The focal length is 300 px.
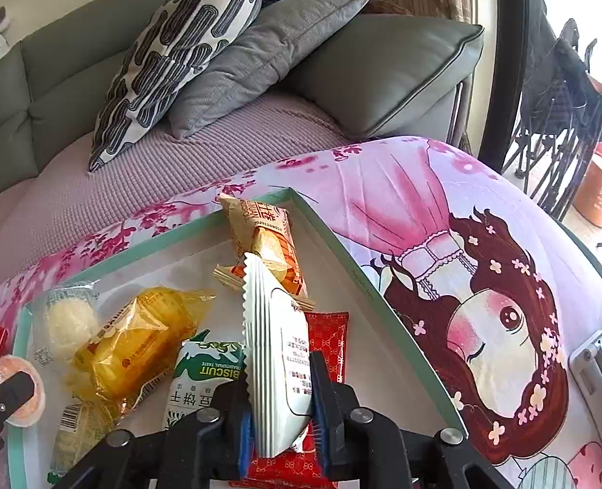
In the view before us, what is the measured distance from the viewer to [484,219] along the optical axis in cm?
24.9

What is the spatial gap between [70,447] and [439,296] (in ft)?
0.903

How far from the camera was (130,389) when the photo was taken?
5.29 inches

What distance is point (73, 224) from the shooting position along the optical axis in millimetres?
328

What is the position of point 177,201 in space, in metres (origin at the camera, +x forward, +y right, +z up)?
(0.308, -0.136, 0.051)

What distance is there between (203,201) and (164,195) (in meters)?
0.074

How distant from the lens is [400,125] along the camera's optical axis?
39.4 cm

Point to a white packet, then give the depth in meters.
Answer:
(275, 317), 0.094 meters

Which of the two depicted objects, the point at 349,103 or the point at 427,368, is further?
the point at 349,103

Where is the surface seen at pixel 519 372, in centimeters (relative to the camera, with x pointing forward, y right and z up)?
(14.6, 15.0, -7.9)

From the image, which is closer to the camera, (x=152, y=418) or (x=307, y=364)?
(x=307, y=364)

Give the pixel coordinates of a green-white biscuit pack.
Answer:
(202,375)

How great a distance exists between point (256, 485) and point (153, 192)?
338 millimetres

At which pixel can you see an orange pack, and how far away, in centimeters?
[270, 235], 19.3 centimeters

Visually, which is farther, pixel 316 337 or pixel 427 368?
pixel 316 337

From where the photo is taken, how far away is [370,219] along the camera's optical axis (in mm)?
261

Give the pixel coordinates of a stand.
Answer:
(596, 374)

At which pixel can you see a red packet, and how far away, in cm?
[328, 341], 17.1 cm

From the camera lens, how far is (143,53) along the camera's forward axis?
0.320 meters

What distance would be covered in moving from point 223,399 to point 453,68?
1.621ft

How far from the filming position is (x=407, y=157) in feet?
1.091

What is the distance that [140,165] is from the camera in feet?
1.241

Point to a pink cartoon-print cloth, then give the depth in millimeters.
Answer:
(492,240), 230 millimeters
